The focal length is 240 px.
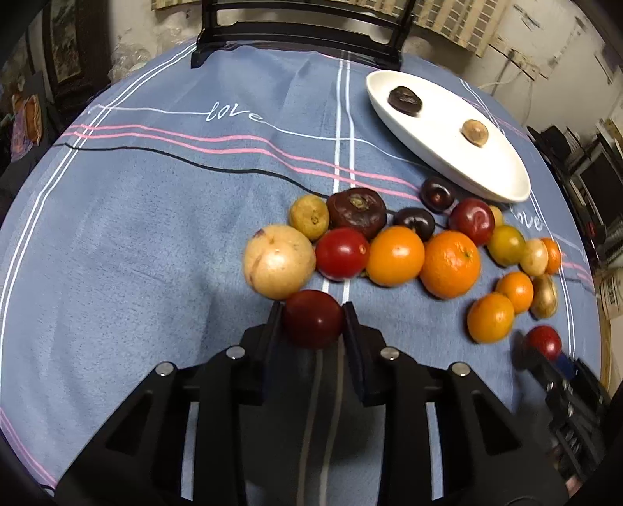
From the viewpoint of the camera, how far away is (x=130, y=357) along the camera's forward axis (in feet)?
0.326

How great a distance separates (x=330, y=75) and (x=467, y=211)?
0.271m

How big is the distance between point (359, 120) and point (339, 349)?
22.4cm

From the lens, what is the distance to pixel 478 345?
0.137m

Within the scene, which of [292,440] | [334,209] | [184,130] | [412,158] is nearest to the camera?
[292,440]

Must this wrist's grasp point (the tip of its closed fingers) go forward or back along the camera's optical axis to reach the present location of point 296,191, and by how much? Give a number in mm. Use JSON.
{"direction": "forward", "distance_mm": 39}

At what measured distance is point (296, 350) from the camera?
122mm

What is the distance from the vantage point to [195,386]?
6.3 cm

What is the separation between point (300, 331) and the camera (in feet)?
0.347

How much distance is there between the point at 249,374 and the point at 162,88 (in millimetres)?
348

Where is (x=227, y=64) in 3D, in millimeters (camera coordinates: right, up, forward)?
(-125, 274, 267)

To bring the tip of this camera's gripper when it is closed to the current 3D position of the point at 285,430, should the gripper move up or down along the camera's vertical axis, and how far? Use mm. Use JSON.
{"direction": "down", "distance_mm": 63}

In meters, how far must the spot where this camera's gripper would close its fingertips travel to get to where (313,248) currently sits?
0.034

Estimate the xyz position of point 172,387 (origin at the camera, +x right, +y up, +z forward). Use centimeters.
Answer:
(-4.3, -4.4, 5.5)

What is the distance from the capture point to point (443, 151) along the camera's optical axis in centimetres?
23.0

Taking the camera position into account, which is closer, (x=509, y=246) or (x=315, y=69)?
(x=509, y=246)

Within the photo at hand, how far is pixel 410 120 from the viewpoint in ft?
0.813

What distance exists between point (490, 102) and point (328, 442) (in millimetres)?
689

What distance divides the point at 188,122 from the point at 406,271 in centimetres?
23.4

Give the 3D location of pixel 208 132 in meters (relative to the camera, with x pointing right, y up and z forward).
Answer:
(-0.094, 0.106, 0.188)

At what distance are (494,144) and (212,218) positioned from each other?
1.303 feet

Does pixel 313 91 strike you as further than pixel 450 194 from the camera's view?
Yes

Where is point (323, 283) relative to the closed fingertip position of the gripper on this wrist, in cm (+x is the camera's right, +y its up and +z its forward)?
(0.8, 1.2, 1.5)

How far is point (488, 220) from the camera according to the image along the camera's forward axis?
5.91 inches

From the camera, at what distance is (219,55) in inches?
11.57

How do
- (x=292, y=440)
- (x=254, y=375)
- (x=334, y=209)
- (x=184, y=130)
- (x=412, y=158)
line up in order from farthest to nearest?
(x=412, y=158)
(x=184, y=130)
(x=334, y=209)
(x=292, y=440)
(x=254, y=375)
